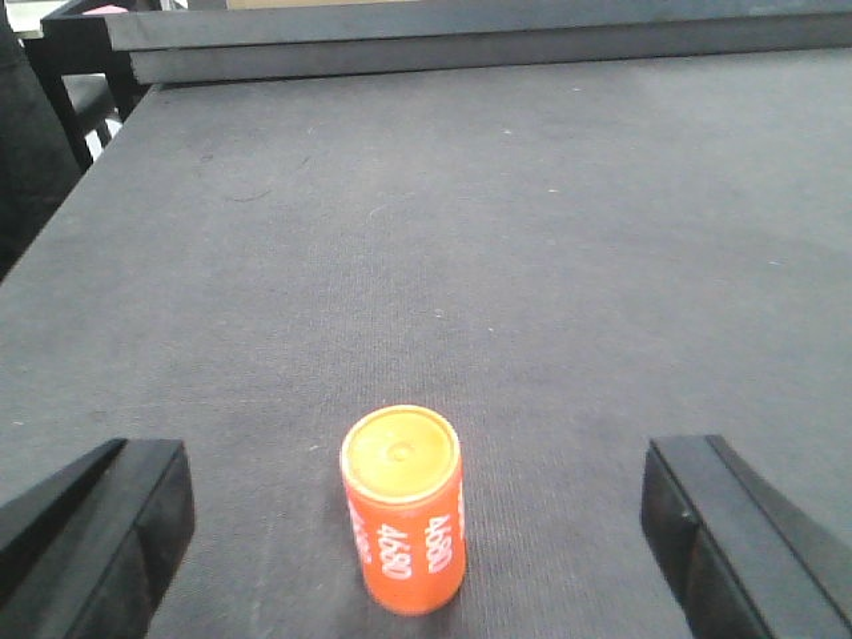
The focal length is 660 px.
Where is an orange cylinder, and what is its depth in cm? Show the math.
Location: (401, 453)
Opposite edges: (350, 513), (463, 507)
Span in pixels = √((463 − 350)² + (513 − 507)²) = 113 px
Physical span ≈ 4.3 cm
Distance = focal length × physical span ÷ span in pixels = 660 × 4.3 ÷ 113 = 25.1 cm
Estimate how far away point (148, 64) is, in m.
0.709
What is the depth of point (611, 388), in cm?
37.4
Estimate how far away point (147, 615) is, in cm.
9.9
